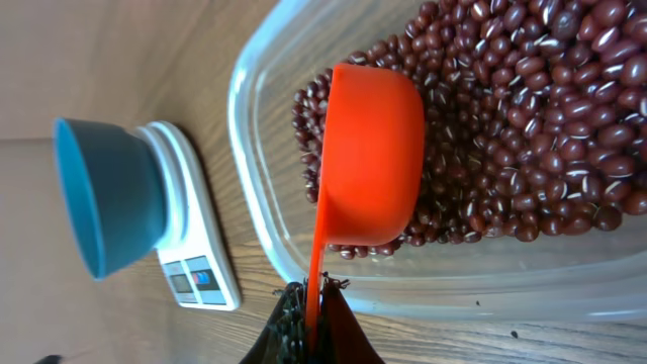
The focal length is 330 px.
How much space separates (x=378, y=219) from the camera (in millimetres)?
100

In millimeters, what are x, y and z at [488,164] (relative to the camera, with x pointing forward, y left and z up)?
(121, -62, 6)

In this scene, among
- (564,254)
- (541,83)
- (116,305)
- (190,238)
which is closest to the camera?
(541,83)

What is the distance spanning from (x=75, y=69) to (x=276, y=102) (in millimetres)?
579

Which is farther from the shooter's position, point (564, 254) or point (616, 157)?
point (564, 254)

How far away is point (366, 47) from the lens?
0.598 ft

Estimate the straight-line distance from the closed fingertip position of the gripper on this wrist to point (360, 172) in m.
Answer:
0.04

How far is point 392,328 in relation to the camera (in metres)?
0.20

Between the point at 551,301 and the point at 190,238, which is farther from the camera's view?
the point at 190,238

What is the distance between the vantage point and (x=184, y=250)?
1.184ft

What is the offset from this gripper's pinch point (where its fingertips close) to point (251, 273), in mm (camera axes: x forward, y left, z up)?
(219, 66, -54)

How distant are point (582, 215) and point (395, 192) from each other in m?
0.05

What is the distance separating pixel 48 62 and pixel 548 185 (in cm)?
74.9

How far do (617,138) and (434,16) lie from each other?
2.90 inches

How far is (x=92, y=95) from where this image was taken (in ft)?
2.08

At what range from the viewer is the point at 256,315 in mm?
321

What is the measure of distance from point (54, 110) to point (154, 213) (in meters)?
0.64

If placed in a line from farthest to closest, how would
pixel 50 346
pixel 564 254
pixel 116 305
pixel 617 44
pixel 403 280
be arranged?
pixel 50 346, pixel 116 305, pixel 403 280, pixel 564 254, pixel 617 44

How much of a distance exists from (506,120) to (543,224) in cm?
4.1

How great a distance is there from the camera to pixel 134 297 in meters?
0.65

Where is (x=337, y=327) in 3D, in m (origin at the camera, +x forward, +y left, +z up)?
(0.066, -0.003, -0.030)

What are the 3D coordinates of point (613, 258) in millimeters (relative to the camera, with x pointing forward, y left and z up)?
(122, -110, -29)

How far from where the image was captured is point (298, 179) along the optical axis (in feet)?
0.79

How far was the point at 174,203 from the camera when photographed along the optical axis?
1.062 ft

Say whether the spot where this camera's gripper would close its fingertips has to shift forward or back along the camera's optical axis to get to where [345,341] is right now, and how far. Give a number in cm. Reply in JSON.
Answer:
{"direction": "back", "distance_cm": 3.4}

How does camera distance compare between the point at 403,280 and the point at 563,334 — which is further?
the point at 403,280

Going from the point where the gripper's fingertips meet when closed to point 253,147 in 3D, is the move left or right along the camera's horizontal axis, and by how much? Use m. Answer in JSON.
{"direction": "left", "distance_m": 0.056}
